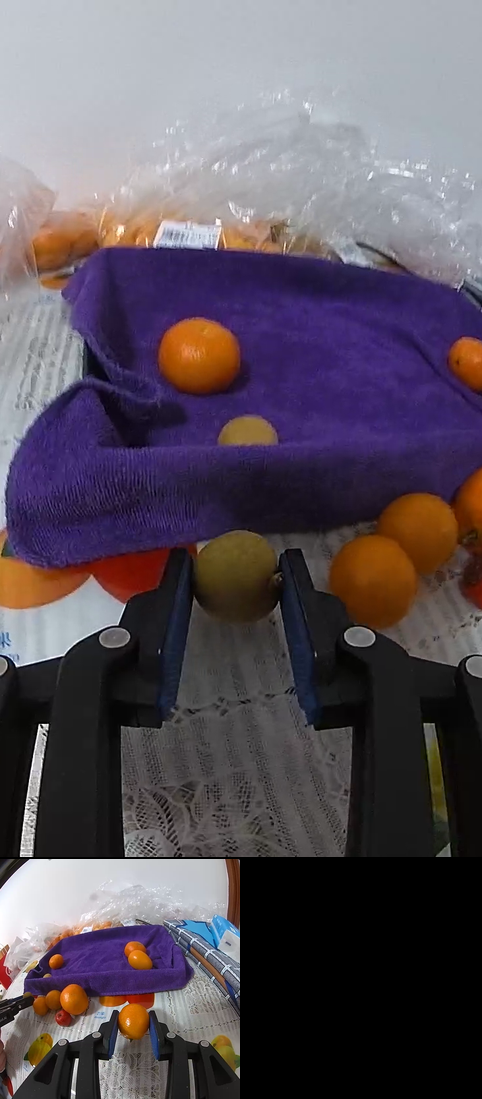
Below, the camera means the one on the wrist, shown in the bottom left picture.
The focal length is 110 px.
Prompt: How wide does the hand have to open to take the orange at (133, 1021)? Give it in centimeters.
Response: 2.9 centimeters, roughly.

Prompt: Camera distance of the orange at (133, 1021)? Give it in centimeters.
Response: It's roughly 9.3 centimeters from the lens.

